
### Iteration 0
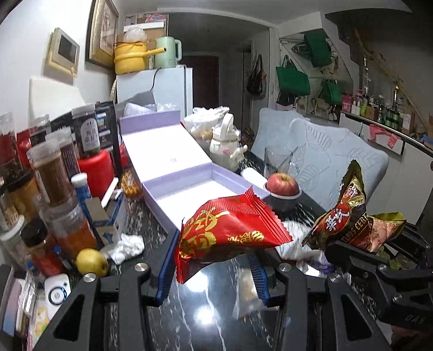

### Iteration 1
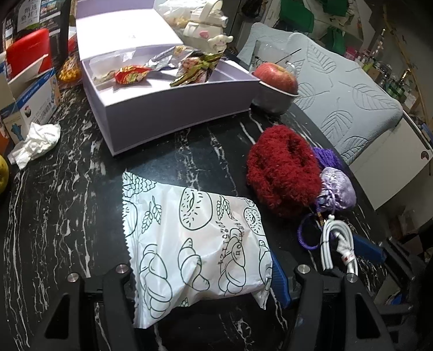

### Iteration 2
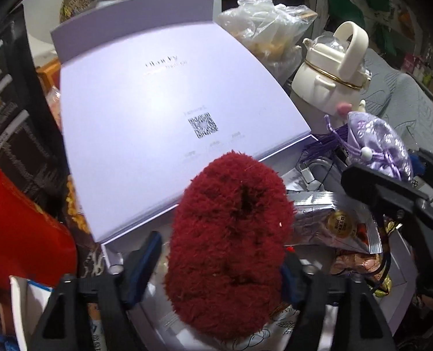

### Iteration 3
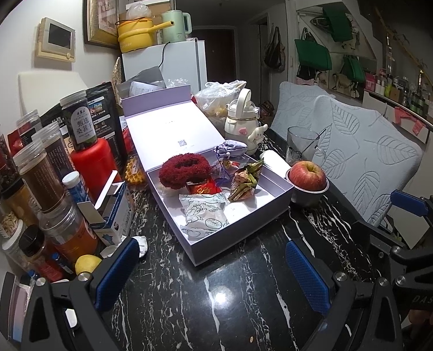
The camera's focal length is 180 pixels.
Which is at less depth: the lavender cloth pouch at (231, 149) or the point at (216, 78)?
lavender cloth pouch at (231, 149)

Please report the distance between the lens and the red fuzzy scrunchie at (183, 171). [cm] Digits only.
32.9

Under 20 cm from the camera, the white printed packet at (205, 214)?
no

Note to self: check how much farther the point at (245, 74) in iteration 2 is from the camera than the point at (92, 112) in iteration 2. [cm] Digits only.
4.8

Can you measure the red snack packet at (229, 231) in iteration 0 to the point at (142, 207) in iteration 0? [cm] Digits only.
38.9

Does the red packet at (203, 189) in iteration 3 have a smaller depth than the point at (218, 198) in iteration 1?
no

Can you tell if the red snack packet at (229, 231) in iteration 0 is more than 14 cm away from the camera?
no

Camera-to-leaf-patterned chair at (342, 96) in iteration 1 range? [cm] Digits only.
37.2

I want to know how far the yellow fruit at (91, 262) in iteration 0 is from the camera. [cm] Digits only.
20.3

